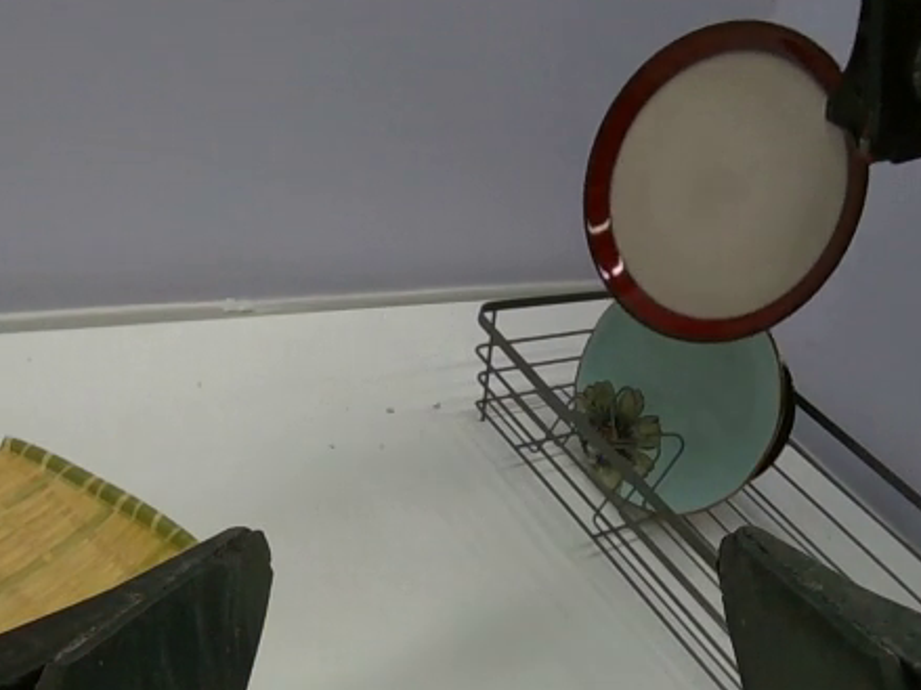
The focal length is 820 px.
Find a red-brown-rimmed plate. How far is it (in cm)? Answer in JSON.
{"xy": [722, 181], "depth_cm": 54.3}
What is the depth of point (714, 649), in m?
0.624
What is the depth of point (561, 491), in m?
0.709
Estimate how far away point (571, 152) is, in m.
0.891
